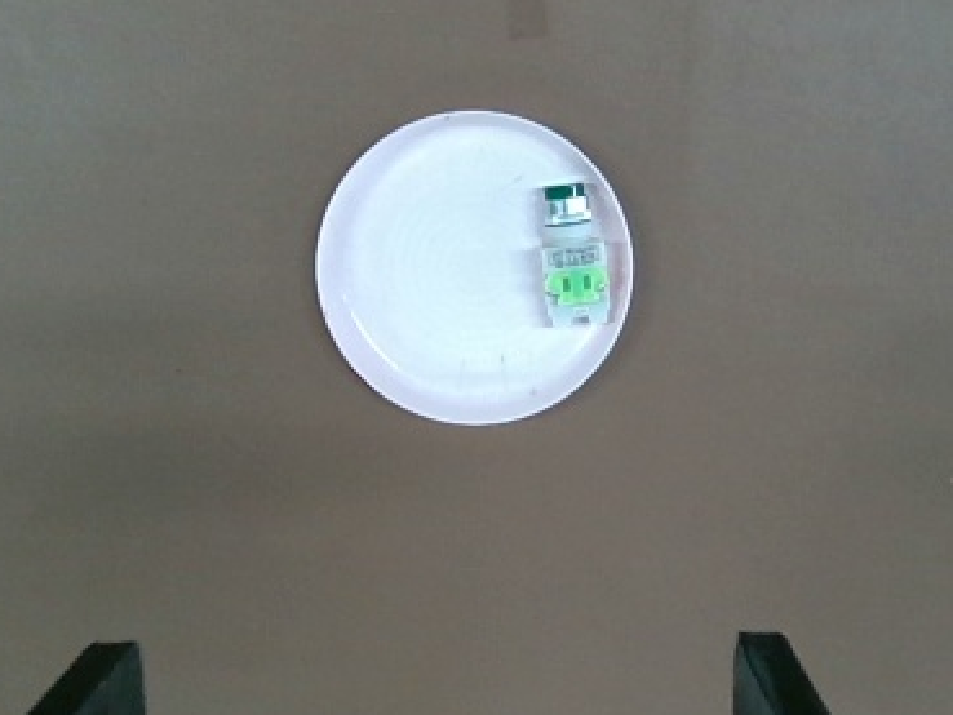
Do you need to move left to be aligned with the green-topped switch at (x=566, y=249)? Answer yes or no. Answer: no
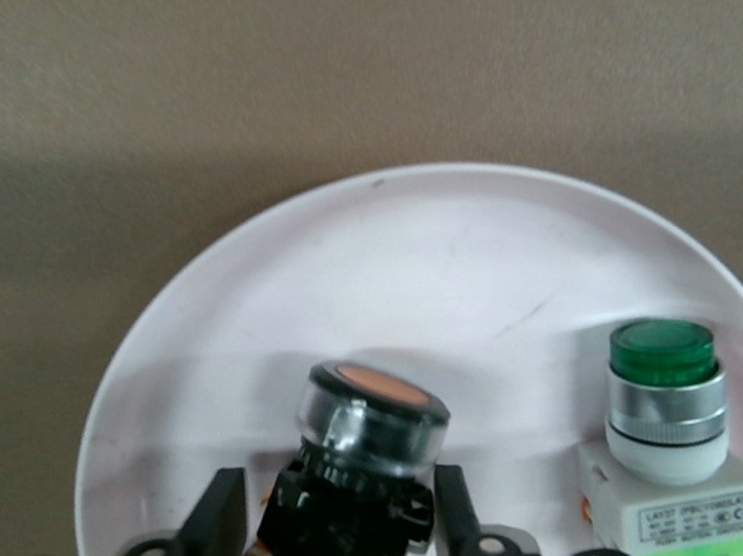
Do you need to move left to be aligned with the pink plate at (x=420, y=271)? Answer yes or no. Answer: no
